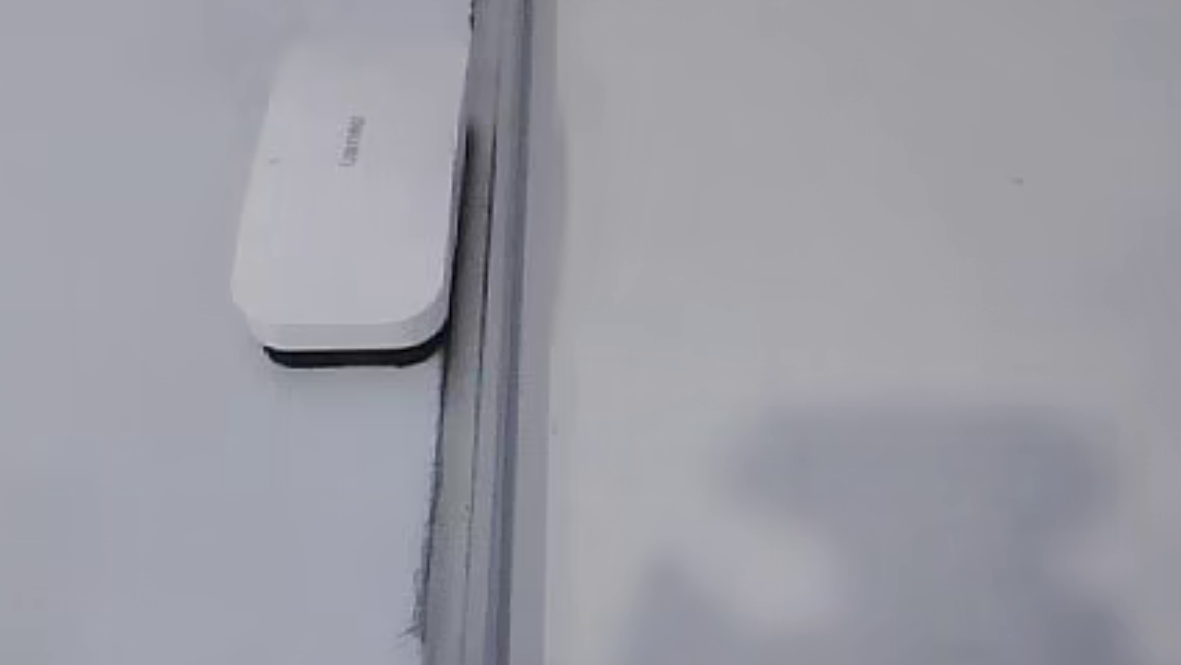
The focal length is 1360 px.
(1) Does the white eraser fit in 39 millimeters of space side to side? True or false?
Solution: false
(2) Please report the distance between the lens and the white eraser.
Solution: 397 millimeters
